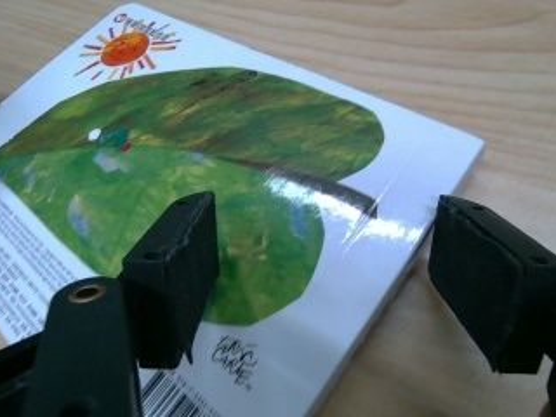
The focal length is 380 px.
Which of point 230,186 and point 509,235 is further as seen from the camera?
point 230,186

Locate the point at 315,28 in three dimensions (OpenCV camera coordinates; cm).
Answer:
(1.7, -8.1, 16.9)

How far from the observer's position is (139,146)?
0.132 metres

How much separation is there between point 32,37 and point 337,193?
0.209 meters

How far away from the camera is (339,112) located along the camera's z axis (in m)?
0.112

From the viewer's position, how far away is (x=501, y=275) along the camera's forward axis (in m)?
0.066

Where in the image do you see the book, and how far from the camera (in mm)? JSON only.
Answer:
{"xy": [212, 157], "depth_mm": 118}

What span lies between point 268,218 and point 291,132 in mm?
29

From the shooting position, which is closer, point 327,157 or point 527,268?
point 527,268

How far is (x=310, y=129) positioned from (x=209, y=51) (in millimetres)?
74

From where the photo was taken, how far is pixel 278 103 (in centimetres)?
12.3

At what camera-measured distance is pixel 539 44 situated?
140 mm

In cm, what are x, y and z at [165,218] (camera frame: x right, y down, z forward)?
(-2.4, 0.2, 8.2)

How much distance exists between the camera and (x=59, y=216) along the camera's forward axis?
121 millimetres

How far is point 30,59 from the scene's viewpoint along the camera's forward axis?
20.1 cm

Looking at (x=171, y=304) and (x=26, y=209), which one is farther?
(x=26, y=209)

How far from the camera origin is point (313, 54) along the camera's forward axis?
0.530 ft
